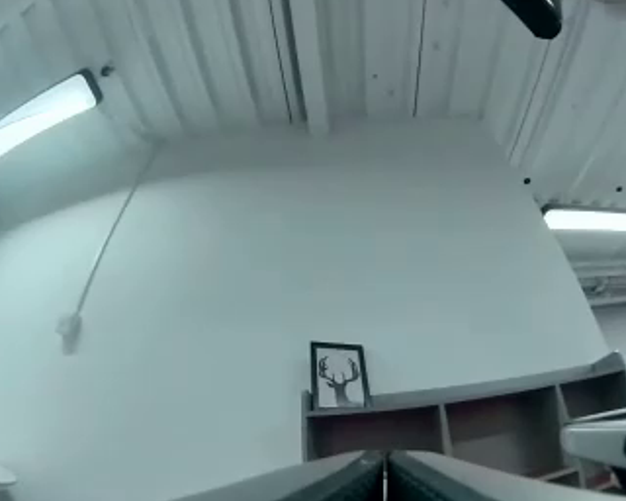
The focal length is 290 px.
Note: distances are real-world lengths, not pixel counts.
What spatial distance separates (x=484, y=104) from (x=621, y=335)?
382.6 centimetres

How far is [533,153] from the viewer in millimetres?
1673

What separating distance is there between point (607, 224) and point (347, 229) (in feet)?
6.476

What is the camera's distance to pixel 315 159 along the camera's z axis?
4.720 ft

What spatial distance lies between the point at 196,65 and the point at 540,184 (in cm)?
240.0

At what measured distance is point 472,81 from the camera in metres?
1.432

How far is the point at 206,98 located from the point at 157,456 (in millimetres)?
1712

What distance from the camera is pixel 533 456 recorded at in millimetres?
484

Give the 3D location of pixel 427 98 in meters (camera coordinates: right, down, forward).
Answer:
(0.615, -0.894, 1.555)

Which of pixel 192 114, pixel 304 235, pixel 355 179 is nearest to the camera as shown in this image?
pixel 304 235

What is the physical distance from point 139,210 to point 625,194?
3.546 metres

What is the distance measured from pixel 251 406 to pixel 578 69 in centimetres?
231.7

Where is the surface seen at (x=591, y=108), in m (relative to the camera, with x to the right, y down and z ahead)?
(1.714, -1.024, 1.337)

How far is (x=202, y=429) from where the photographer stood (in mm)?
728

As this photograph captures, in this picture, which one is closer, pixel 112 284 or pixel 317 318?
pixel 317 318

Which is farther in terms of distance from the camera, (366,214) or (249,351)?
(366,214)

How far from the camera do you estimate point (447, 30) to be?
1261mm

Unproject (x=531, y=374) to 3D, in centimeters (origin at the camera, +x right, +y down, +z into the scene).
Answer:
(62.1, 34.8, 64.9)

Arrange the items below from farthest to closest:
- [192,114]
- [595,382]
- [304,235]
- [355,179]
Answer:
[192,114] → [355,179] → [304,235] → [595,382]

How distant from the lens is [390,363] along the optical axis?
0.762 meters

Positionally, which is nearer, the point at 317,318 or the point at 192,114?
the point at 317,318

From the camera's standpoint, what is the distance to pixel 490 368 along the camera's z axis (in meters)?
0.690

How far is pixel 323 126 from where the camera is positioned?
1.539 meters
